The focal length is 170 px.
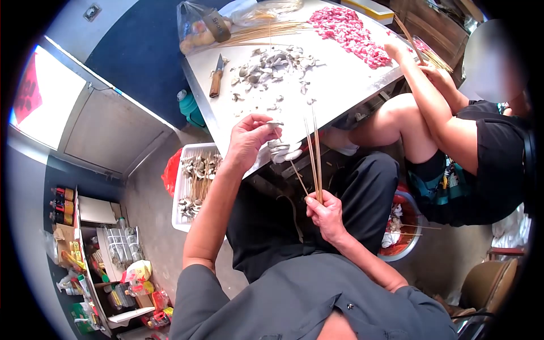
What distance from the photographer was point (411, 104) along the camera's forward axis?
298 millimetres

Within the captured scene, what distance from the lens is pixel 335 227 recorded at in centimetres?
34.2

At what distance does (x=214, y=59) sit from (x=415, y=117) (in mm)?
718

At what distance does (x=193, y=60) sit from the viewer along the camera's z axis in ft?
1.998

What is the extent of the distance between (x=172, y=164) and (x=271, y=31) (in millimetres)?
793

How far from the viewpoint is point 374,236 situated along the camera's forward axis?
1.186 feet

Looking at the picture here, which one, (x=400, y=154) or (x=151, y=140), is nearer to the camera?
(x=400, y=154)

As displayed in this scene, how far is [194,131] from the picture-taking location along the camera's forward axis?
1129 millimetres

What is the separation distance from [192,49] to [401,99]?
2.813 feet

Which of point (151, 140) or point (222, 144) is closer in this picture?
point (222, 144)

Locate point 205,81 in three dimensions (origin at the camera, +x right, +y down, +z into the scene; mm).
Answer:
(-242, -342, 541)

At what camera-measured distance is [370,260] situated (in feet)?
0.990

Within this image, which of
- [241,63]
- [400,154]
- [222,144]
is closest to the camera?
[222,144]

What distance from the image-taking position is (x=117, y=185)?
112.8 centimetres

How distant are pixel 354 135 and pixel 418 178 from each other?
0.907 ft

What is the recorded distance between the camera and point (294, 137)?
39.5 centimetres

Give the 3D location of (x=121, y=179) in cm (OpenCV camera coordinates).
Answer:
(-137.6, 4.4, 116.5)

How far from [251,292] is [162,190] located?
1.126 meters

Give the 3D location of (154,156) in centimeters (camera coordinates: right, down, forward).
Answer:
(-93.2, -14.6, 116.5)

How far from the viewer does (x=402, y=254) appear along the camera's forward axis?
1.491 ft

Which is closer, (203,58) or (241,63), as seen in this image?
(241,63)

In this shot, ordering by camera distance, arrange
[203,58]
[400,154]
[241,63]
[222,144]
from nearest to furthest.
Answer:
[222,144] → [241,63] → [203,58] → [400,154]

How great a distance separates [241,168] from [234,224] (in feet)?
0.605
